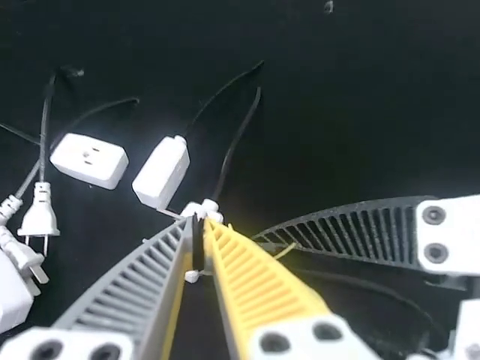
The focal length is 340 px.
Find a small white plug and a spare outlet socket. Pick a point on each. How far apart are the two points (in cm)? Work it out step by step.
Small white plug: pixel (203, 209), depth ≈ 24.1 cm
Spare outlet socket: pixel (88, 159), depth ≈ 25.3 cm
Offset across the image ≈ 9.3 cm
Depth offset = 25.3 - 24.1 = 1.2 cm
Total distance = √(offset across the image² + depth offset²) = √(9.3² + 1.2²) = 9.4 cm
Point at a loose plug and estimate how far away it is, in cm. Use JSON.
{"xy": [37, 217], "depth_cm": 23.5}
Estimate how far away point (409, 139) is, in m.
0.300
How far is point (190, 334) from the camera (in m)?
0.217
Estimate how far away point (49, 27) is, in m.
0.342
